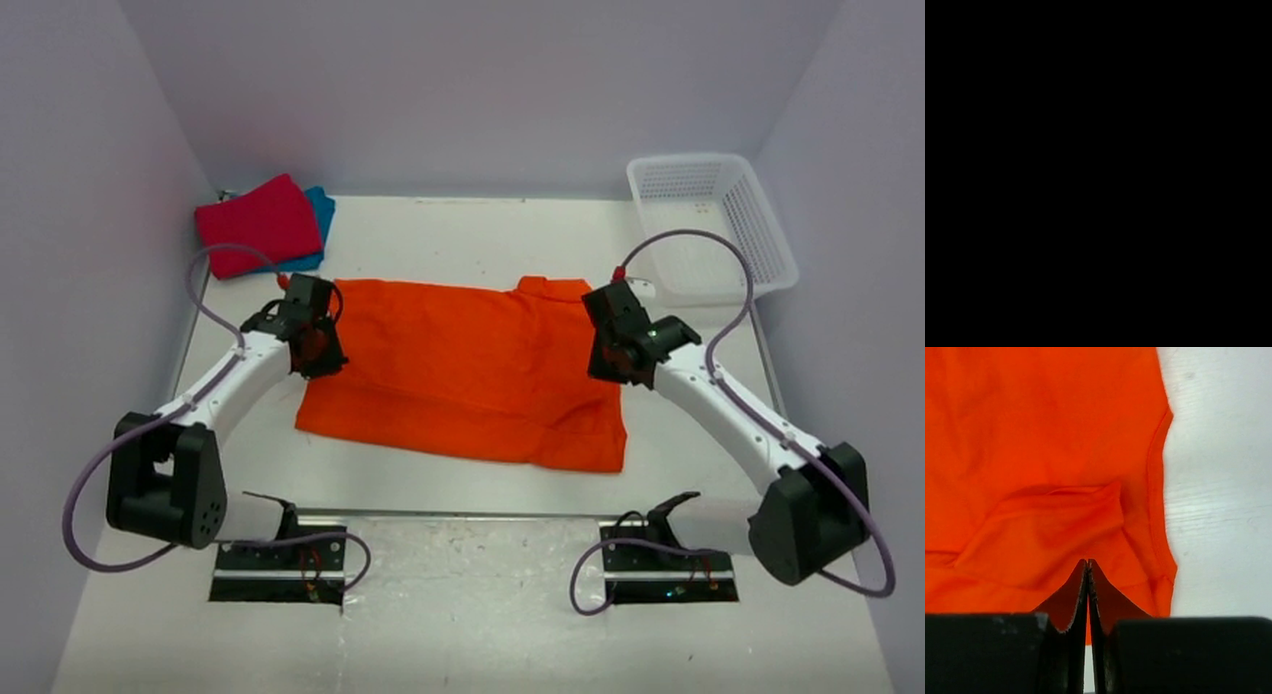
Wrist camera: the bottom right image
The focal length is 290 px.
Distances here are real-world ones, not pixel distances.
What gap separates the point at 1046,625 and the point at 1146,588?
0.763 ft

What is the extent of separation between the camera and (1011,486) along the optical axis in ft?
0.823

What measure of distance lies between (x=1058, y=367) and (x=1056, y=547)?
0.150 meters

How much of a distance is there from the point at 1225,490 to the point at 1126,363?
132 mm

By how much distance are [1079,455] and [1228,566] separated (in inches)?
6.63

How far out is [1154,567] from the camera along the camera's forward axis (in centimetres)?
26.4

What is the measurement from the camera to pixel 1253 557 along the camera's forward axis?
0.261m

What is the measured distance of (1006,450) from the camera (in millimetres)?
243

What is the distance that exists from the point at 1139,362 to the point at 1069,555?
0.561ft

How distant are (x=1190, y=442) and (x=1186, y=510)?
0.190 feet

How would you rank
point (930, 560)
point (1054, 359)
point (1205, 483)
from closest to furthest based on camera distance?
1. point (1054, 359)
2. point (1205, 483)
3. point (930, 560)

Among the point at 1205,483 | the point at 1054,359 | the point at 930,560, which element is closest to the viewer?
the point at 1054,359

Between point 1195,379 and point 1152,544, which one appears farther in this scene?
point 1152,544

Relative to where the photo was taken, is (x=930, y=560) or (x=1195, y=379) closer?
(x=1195, y=379)

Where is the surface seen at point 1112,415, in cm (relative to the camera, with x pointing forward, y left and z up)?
(23.1, -1.1, 8.5)

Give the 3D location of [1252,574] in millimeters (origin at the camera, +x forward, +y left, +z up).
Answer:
(265, -142, -49)

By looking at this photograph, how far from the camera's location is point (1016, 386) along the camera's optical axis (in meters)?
0.227

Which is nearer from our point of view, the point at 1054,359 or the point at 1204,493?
the point at 1054,359

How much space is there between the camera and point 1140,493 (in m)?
0.249

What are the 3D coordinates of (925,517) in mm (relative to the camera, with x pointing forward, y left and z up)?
(264, 163, 2)

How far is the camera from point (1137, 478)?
9.69 inches

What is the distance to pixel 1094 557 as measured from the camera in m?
0.263

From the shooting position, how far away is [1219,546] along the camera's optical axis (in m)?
0.260
